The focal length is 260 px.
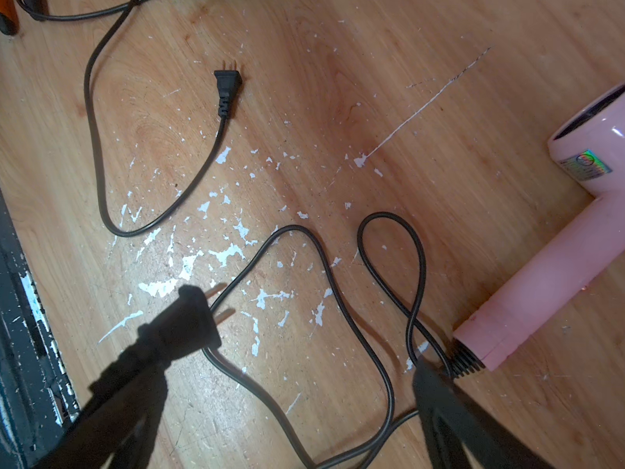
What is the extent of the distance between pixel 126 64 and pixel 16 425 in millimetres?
363

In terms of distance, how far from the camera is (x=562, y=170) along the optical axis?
0.267 m

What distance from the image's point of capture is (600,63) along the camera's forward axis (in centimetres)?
28.1

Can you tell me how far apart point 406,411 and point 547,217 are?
208mm

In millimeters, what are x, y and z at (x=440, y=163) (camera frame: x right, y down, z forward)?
(123, -65, 267)

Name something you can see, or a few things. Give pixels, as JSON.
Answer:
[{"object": "plug", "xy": [189, 319]}]

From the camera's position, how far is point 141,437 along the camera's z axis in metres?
0.079

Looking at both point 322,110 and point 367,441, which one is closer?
point 367,441

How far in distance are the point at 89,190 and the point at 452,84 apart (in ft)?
1.292

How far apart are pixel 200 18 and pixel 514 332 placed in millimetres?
419

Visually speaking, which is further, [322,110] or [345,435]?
[322,110]

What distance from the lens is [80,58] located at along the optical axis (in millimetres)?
280

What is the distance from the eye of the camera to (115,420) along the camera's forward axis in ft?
0.220

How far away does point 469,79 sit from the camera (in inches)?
10.96

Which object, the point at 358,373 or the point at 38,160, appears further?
the point at 38,160

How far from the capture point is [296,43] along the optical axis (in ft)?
0.930

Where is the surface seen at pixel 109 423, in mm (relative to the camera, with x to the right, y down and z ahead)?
(-53, 46, 65)

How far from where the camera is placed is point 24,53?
0.922 ft
